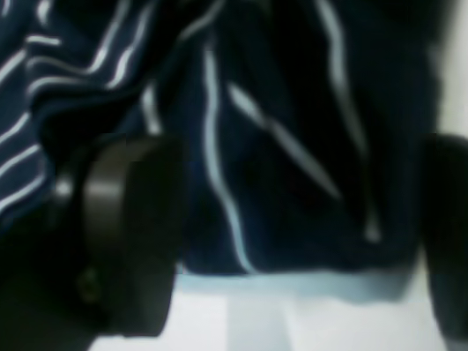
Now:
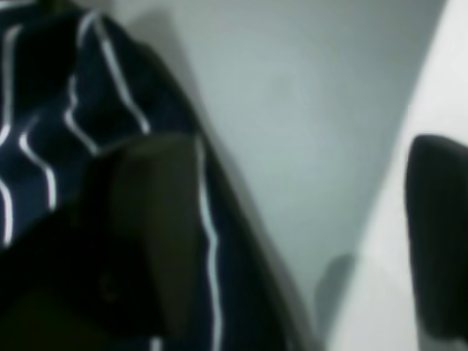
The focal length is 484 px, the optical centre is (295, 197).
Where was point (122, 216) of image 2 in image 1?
on the gripper
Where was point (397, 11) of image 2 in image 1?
out of view
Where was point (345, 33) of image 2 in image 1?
out of view
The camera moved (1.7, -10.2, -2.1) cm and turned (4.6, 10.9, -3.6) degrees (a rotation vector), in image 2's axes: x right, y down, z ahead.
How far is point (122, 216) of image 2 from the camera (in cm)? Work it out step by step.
Same point in image 1: it moves with the camera, so can't triangulate
Depth: about 8.2 cm
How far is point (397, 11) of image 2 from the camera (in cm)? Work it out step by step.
Same point in image 1: out of view, so can't triangulate
Depth: about 15.7 cm
